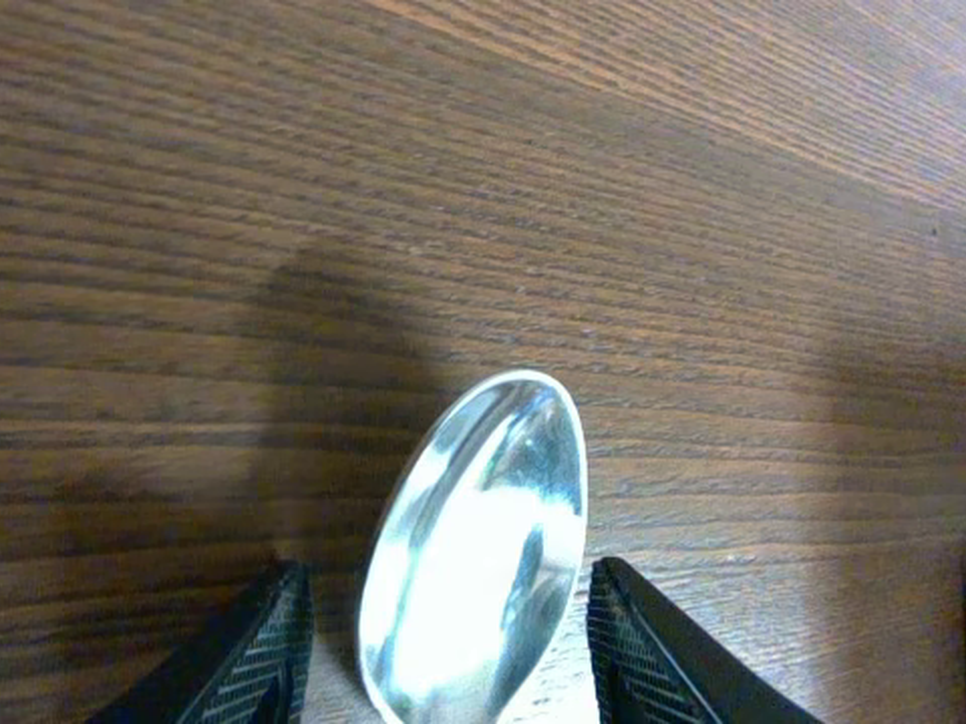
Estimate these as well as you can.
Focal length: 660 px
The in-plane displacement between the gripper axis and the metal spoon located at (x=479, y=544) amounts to 0.5 centimetres right and 0.4 centimetres up.
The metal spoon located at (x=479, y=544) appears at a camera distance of 9.9 centimetres.
